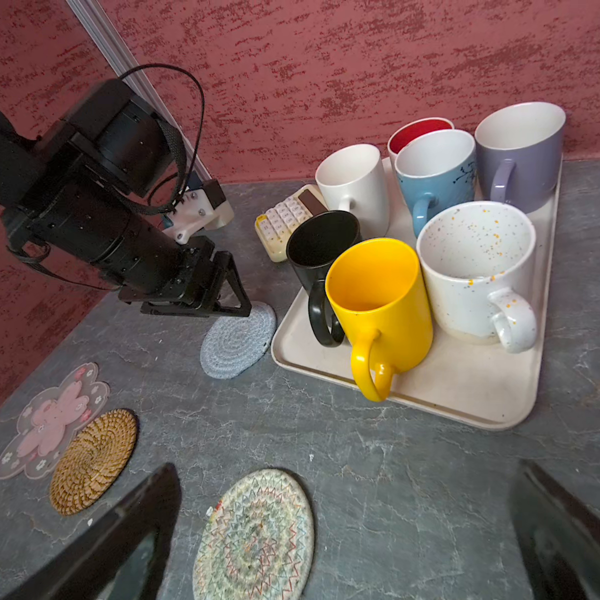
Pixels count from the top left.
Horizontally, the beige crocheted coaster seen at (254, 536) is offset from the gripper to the left.
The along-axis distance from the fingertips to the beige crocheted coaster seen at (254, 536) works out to 4.0 in.
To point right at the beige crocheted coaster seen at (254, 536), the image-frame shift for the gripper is down.
